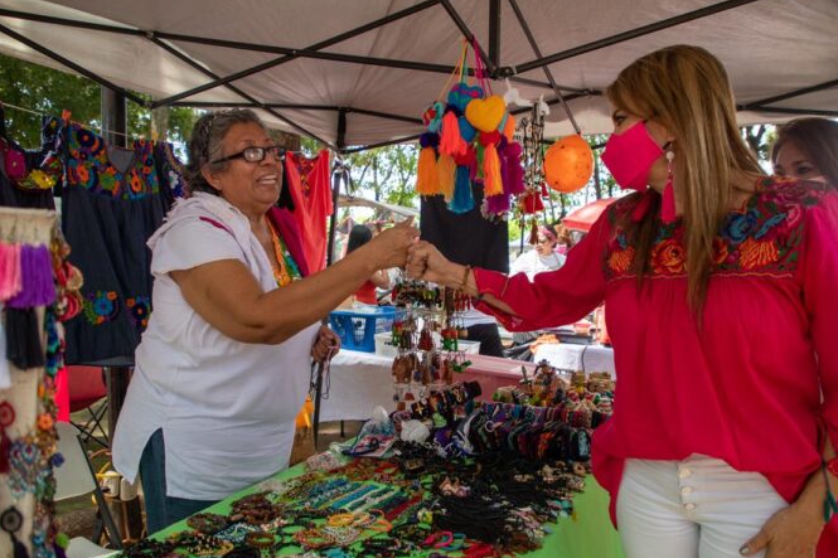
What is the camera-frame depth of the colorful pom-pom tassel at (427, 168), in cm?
262.3
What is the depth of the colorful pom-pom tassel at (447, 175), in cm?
258.4
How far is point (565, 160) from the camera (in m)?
3.436
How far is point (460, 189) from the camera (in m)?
2.635
